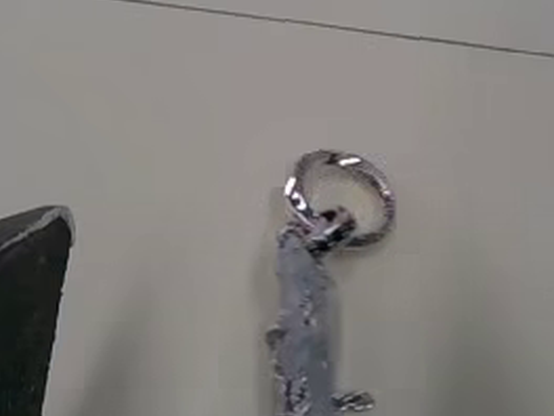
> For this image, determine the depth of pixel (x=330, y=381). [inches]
4.9in
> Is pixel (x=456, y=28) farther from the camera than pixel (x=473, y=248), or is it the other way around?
pixel (x=456, y=28)
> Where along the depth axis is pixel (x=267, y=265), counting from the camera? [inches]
5.3in
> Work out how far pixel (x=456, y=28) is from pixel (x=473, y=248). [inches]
2.4in
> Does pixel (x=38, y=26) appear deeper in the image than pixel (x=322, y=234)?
yes
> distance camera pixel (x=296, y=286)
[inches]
5.3in
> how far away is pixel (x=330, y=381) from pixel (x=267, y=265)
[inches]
0.9in
